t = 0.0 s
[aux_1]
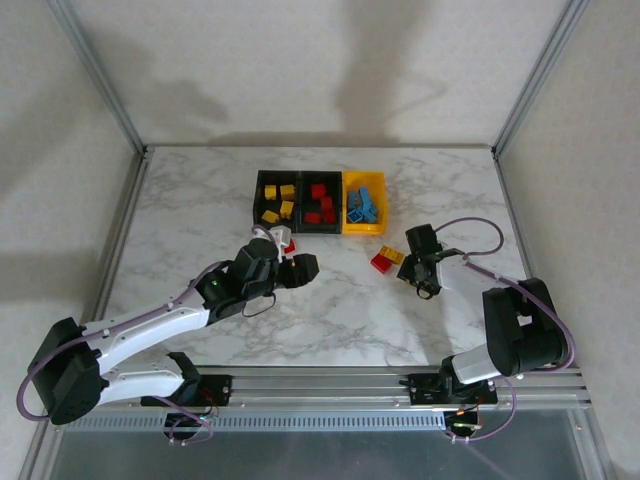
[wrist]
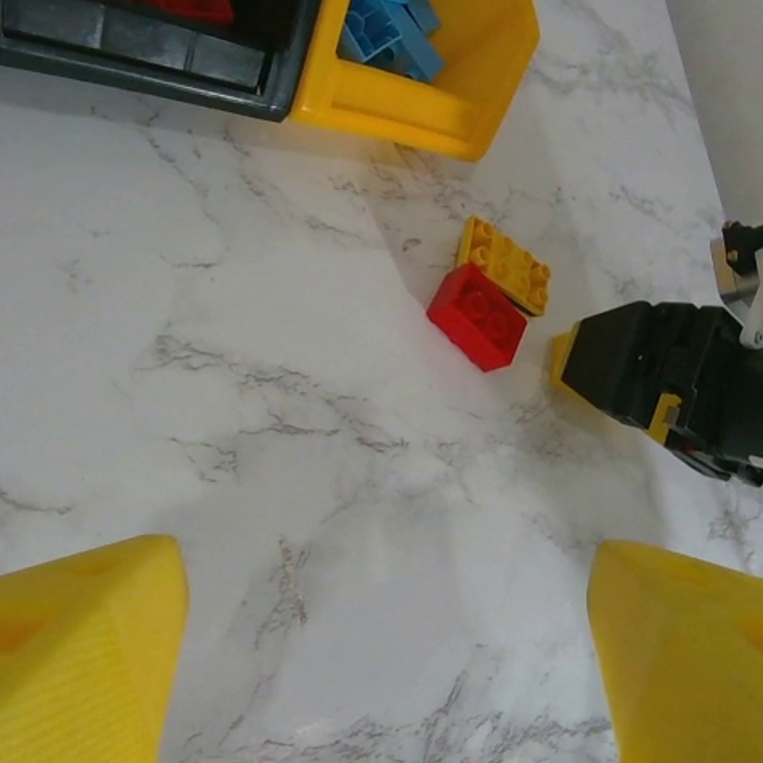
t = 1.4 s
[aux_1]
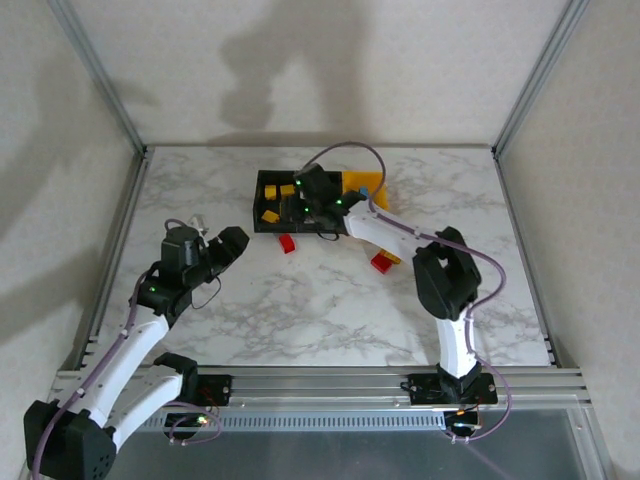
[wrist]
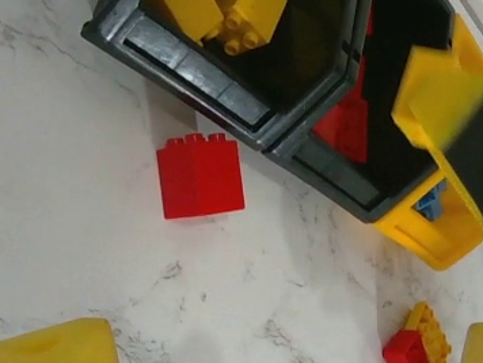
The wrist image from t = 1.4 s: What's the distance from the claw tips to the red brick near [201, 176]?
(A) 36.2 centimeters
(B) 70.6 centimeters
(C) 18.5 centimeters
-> C
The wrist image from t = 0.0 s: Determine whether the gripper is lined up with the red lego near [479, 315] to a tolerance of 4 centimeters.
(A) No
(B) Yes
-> A
